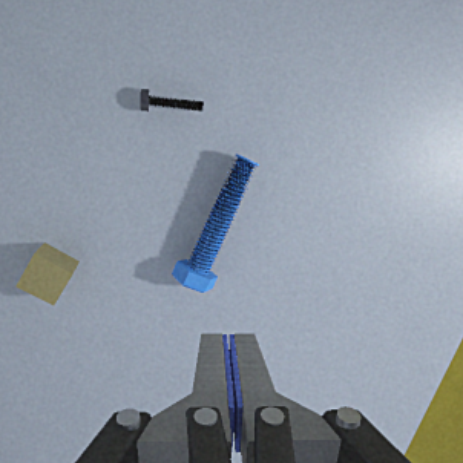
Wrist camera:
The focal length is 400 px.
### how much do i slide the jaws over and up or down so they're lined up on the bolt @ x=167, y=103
left 1.0 inches; up 2.4 inches

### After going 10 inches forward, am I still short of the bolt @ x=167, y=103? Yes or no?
no

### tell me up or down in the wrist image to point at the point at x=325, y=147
up

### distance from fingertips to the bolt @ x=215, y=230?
roughly 5.5 inches

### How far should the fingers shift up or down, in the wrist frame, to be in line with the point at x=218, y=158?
up 1.1 inches

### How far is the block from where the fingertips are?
roughly 6.3 inches

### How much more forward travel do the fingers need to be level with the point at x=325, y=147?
roughly 6.7 inches

